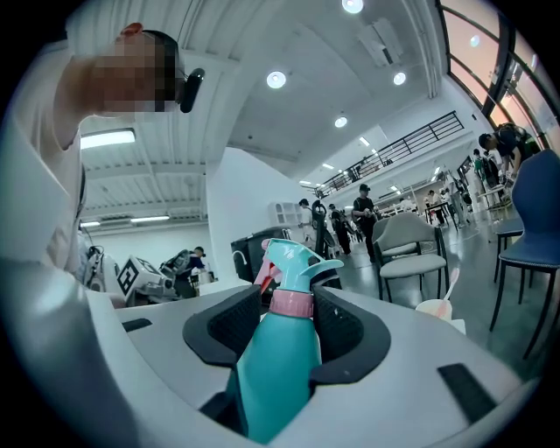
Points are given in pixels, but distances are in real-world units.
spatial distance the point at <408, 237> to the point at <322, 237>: 0.74 m
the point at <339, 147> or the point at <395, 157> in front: The point at <395, 157>
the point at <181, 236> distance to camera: 3.48 m
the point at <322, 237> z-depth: 1.15 m
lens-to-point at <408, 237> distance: 0.86 m
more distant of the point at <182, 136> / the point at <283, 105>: The point at <283, 105>
